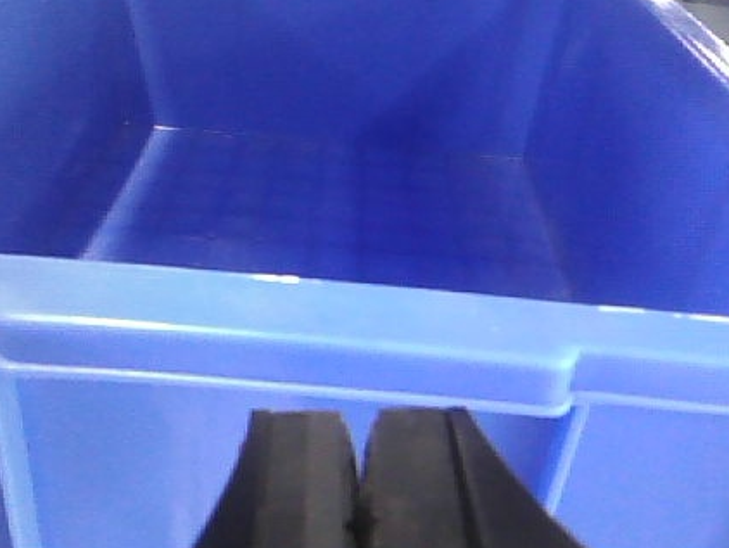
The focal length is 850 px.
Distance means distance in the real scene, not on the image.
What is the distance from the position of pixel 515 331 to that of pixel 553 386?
1.5 cm

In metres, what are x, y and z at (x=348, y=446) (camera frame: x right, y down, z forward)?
(-0.002, 0.020, 0.099)

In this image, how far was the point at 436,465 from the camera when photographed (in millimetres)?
96

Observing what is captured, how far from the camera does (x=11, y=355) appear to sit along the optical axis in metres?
0.181

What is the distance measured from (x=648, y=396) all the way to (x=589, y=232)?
30.1 cm

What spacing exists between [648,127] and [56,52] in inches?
12.89

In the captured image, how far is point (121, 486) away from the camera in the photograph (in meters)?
0.224

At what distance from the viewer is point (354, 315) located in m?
0.187

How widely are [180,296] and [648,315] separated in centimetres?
10.6

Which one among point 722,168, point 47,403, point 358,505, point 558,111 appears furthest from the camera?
point 558,111

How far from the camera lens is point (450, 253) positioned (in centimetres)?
52.3

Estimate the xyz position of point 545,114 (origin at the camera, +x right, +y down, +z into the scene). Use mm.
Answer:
(129, -114, 605)

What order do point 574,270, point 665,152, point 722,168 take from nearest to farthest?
point 722,168, point 665,152, point 574,270

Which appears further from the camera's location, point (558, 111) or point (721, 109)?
point (558, 111)

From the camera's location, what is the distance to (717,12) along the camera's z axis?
3.811 feet

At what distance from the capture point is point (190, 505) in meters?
0.228

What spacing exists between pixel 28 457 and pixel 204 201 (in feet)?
1.135

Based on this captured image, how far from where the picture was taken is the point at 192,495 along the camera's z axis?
0.225 m

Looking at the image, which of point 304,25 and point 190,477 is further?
point 304,25

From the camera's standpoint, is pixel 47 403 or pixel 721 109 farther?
pixel 721 109

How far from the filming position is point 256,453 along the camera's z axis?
0.317 feet

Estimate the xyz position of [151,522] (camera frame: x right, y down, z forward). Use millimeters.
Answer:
(-57, 67, 232)

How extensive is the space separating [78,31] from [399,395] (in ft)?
1.366
